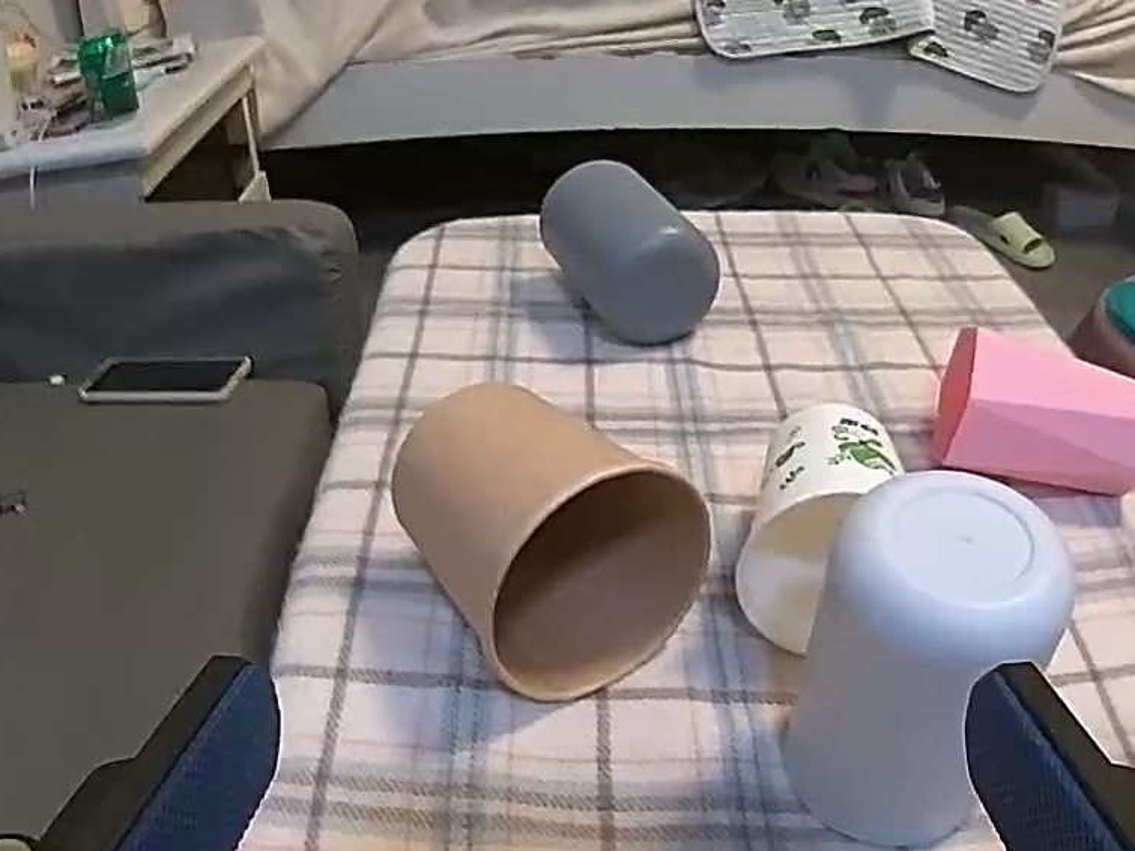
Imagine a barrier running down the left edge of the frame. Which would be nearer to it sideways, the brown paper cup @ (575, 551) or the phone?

The phone

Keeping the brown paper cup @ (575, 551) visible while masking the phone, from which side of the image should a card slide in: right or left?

Left

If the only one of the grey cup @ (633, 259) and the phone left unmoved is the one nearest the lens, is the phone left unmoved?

No

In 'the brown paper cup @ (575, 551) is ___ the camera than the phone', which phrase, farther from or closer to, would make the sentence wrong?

Farther from

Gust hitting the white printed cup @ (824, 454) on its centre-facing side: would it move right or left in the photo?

Right

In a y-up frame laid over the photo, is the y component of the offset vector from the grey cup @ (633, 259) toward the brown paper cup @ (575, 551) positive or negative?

Negative

